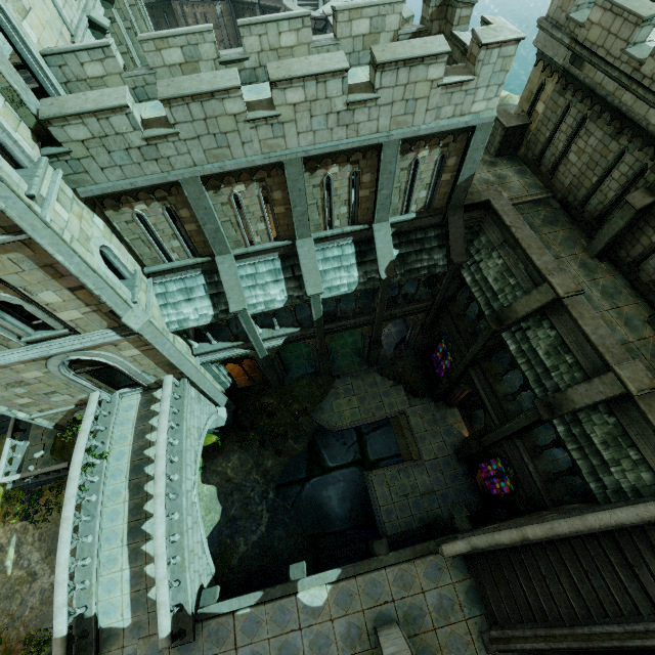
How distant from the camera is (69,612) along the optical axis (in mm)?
10305

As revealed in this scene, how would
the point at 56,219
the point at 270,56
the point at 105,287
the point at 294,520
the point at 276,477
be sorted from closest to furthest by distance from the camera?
the point at 56,219
the point at 105,287
the point at 270,56
the point at 294,520
the point at 276,477

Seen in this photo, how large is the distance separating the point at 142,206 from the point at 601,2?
16.5 metres

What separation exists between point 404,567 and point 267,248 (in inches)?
505

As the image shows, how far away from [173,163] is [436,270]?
11091 mm

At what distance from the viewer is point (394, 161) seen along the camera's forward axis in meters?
11.0

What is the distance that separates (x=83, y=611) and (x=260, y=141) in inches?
633

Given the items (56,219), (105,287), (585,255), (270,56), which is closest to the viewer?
(56,219)

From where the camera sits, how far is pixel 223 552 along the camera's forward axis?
16797 mm

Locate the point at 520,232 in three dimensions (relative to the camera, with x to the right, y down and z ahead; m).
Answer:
(7.53, -3.70, 12.79)

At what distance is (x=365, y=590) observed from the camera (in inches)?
445

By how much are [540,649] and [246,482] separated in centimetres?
1441

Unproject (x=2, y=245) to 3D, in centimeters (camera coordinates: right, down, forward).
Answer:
(-784, -199, 790)

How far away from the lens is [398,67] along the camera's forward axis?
8.70m

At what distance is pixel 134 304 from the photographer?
36.2 ft

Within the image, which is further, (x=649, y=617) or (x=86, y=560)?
(x=86, y=560)

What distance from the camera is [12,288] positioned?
353 inches

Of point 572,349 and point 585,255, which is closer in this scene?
point 572,349

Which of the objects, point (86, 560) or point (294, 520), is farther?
point (294, 520)

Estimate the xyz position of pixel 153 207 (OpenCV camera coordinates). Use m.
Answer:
(-5.69, -3.92, 10.67)

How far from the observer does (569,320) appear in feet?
37.1

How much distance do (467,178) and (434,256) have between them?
11.1ft

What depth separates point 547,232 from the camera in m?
13.6
